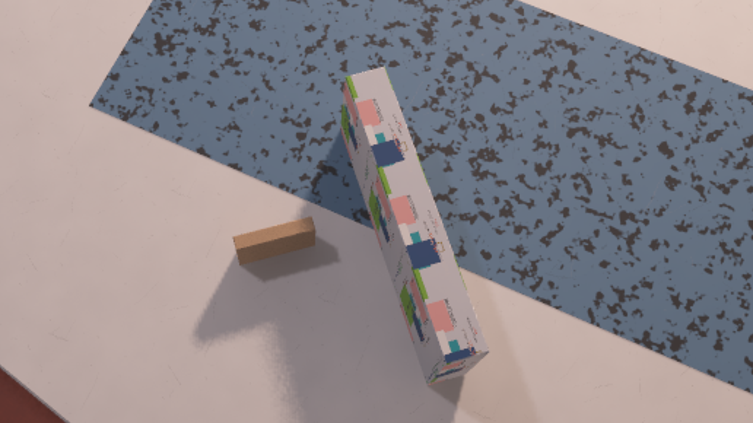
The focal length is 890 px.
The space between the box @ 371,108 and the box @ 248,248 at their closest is 0.051 m.
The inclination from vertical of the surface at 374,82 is 90 degrees.
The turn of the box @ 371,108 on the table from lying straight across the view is 72 degrees.
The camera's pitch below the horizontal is 70 degrees.
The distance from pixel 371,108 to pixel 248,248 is 0.144 m.
